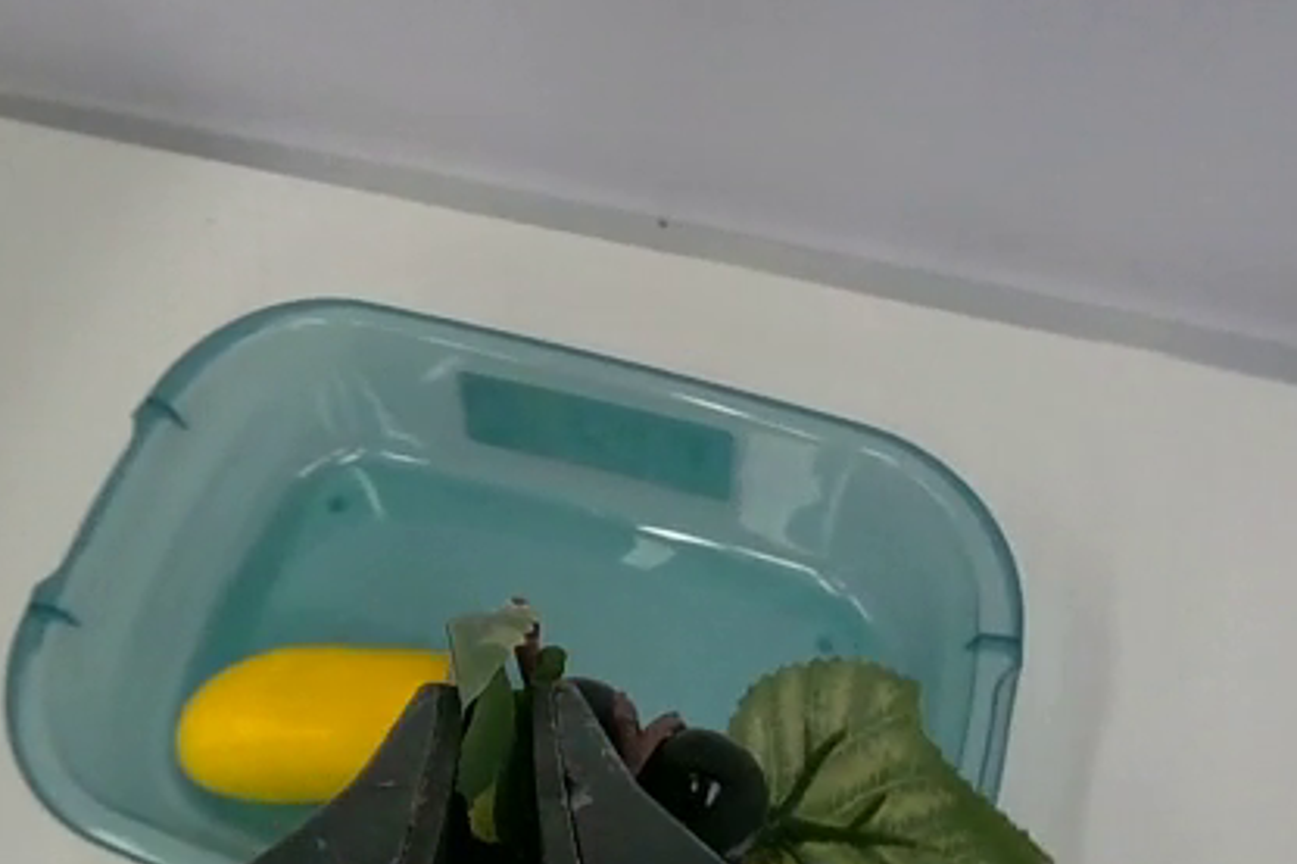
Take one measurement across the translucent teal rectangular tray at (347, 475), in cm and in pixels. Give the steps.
Physical size ≈ 37.6 cm
Edge pixels: (24, 620), (984, 509)
Size in pixels = √((984 - 24)² + (620 - 509)²) = 966 px
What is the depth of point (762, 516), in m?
0.53
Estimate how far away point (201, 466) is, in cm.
53.7
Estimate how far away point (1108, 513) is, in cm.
55.1
